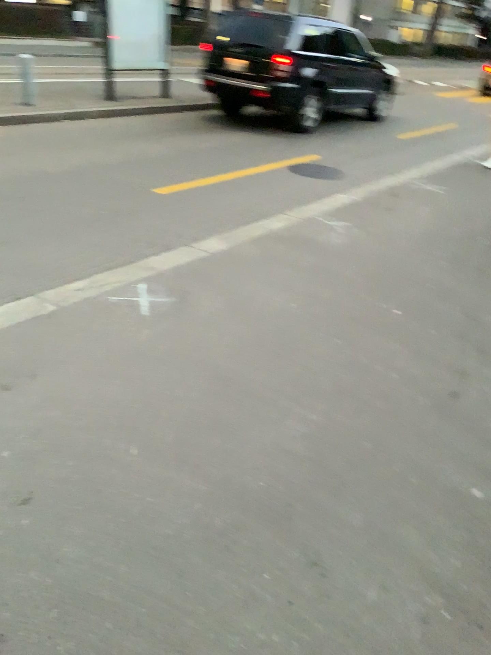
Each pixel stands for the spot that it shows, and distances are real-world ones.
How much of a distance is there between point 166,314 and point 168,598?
5.61 ft

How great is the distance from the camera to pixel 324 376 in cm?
252

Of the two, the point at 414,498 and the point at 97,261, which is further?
the point at 97,261

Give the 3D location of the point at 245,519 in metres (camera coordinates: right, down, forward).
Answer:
(0.00, 0.63, 1.73)

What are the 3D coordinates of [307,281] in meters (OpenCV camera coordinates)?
(0.41, -0.25, 3.52)

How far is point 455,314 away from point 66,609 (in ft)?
8.74

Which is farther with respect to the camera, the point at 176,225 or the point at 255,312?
the point at 176,225

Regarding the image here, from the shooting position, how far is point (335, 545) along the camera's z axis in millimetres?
1666

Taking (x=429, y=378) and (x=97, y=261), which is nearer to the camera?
(x=429, y=378)

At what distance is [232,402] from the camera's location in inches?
90.5

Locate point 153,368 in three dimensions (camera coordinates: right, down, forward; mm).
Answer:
(-417, 220, 2482)

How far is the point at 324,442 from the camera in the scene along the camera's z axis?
210cm

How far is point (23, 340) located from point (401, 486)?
1.84 m

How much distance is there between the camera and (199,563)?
1575 mm

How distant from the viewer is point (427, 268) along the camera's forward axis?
3.93 metres

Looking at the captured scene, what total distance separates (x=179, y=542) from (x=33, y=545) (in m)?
0.43

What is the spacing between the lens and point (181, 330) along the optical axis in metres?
2.83

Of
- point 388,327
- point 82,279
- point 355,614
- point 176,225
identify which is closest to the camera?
point 355,614

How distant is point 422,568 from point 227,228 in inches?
138

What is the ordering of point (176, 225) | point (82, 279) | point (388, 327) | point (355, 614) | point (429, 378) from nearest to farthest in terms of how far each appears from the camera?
point (355, 614), point (429, 378), point (388, 327), point (82, 279), point (176, 225)

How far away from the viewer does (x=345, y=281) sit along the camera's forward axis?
3.55m

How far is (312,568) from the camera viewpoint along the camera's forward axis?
1.59 meters

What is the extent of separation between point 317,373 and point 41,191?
11.8ft
